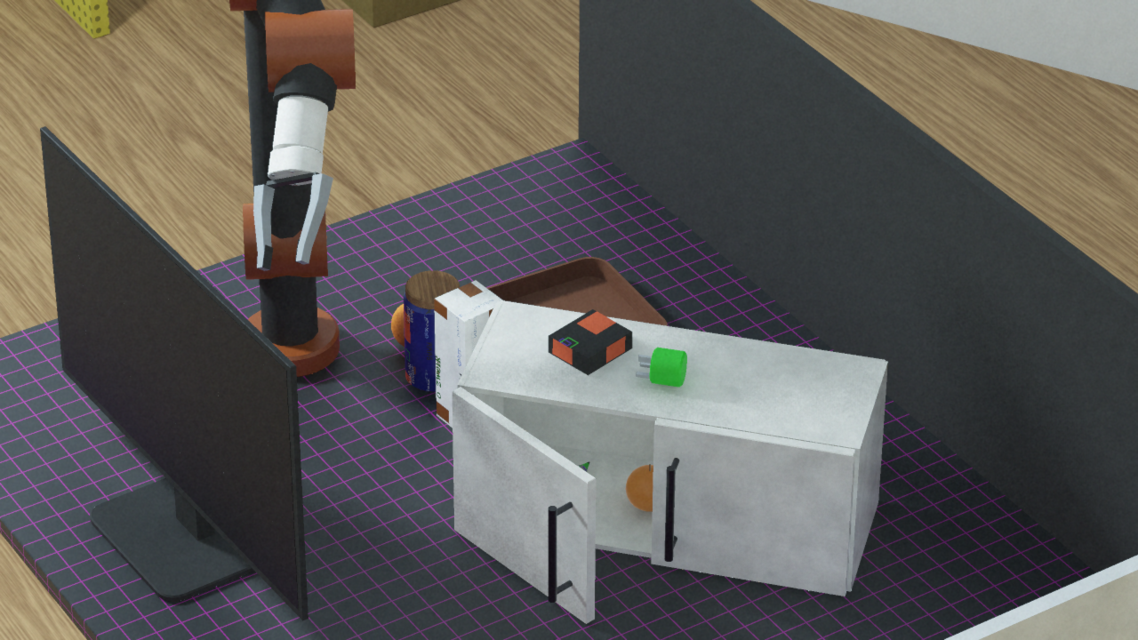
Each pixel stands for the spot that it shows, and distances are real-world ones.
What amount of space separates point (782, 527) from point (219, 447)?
0.70 metres

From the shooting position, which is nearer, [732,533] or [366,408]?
[732,533]

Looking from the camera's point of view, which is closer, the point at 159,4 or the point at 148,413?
the point at 148,413

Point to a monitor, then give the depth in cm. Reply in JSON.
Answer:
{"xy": [176, 398], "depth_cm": 453.2}

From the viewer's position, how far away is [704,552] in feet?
15.11

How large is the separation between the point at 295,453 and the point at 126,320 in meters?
0.41

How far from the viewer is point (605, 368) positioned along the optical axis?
15.094 ft

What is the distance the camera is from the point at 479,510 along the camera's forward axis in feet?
15.18

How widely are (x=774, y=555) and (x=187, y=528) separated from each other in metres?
0.75

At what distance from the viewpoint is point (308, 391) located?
16.184 feet

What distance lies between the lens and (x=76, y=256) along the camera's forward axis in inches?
183.33

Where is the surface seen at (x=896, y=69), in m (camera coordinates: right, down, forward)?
(0.654, -0.500, 7.370)

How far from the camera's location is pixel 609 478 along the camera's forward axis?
477.0cm

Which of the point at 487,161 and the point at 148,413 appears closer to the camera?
the point at 148,413

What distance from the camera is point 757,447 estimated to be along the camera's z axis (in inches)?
176.72

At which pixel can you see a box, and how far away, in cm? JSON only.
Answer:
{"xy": [590, 341], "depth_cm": 460.0}

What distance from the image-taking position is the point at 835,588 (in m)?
4.58

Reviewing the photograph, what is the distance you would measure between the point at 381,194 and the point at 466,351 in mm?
2261

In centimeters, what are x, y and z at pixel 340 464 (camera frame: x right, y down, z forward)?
(-29.8, 18.8, 480.4)
